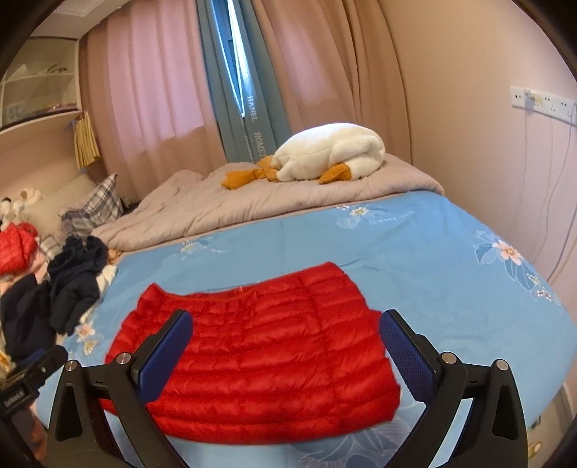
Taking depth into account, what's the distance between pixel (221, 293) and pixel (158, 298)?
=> 130mm
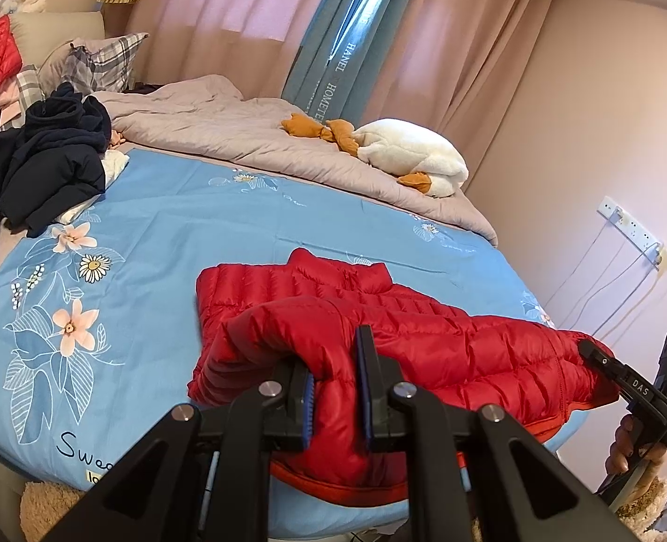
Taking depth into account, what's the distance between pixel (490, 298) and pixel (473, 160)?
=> 1316mm
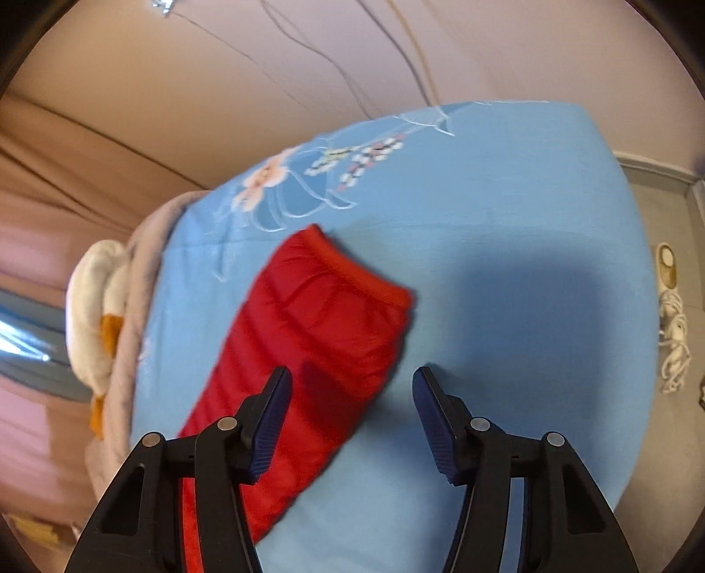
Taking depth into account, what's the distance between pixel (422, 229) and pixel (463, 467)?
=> 119mm
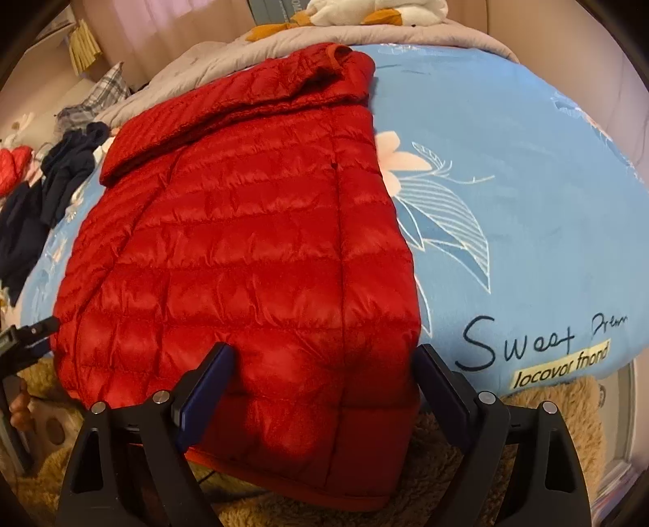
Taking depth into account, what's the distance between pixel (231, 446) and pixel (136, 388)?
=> 68mm
